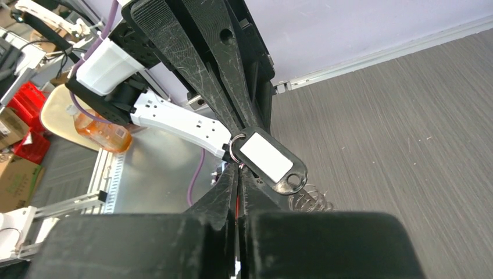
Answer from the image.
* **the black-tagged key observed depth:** 14.1 centimeters
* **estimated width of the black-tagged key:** 2.1 centimeters
